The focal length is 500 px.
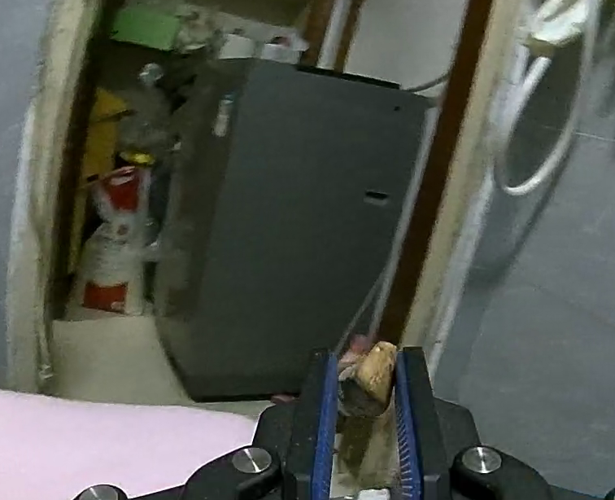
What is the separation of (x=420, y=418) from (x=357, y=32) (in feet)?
6.178

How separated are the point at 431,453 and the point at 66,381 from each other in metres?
1.313

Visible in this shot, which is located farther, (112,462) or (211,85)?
(211,85)

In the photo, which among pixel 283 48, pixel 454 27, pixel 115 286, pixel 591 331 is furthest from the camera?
pixel 283 48

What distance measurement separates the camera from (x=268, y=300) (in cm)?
121.1

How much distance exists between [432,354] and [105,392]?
0.818 metres

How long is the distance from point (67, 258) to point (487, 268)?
4.073ft

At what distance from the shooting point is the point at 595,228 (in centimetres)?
74.0

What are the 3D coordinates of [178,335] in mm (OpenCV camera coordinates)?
(-345, 227, 1285)

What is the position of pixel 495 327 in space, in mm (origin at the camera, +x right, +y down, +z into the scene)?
(368, 156, 930)

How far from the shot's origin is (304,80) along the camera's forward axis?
1.066 metres

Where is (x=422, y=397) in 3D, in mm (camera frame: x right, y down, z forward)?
(23, 30, 96)

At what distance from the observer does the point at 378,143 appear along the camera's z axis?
120.5 centimetres

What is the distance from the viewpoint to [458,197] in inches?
34.83

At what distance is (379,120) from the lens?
1187 millimetres

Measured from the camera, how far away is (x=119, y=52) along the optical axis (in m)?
1.515

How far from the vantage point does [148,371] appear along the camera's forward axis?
1.325 m

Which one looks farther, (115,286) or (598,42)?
(115,286)

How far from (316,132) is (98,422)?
35.18 inches

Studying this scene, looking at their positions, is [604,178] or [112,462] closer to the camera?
[112,462]

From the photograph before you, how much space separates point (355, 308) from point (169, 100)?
905mm

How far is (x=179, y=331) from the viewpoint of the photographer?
4.227 feet

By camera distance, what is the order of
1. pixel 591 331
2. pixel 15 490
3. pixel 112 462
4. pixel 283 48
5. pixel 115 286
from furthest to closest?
pixel 283 48 > pixel 115 286 > pixel 591 331 > pixel 112 462 > pixel 15 490
